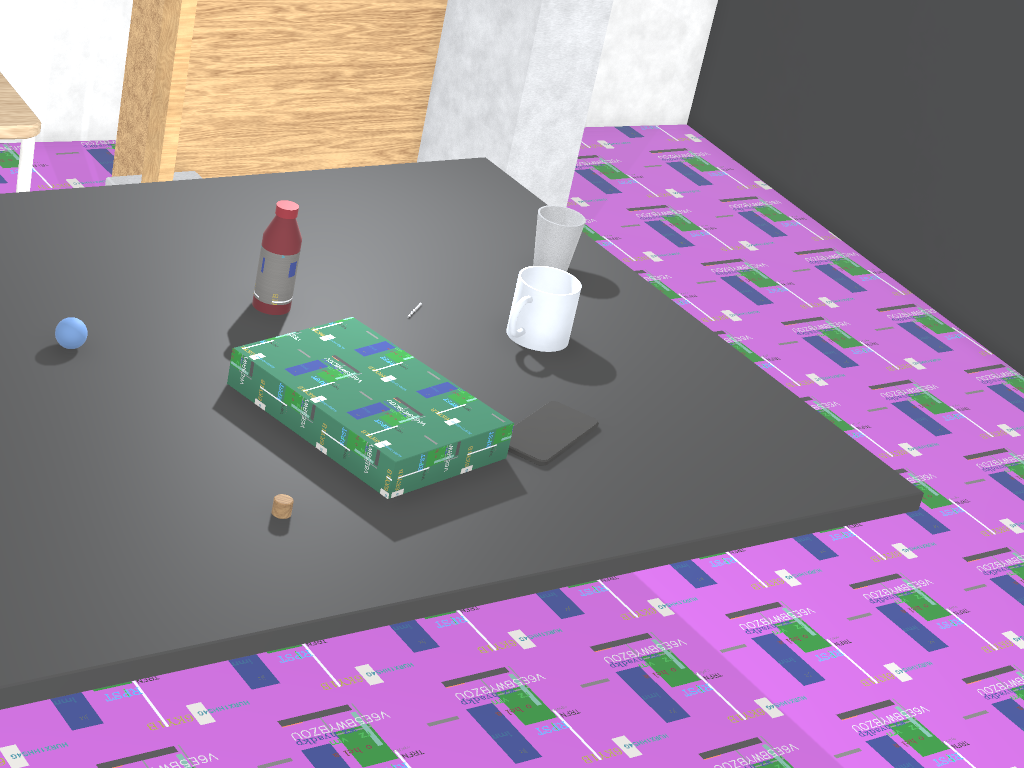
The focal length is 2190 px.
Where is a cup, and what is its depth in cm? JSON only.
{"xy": [557, 236], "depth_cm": 317.6}
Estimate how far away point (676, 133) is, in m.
6.516
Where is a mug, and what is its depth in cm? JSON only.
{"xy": [543, 308], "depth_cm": 296.8}
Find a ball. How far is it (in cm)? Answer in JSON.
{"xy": [71, 333], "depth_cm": 272.1}
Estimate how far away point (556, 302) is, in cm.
296.5
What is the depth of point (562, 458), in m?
2.749
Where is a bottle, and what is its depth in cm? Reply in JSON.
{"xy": [278, 261], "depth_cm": 289.9}
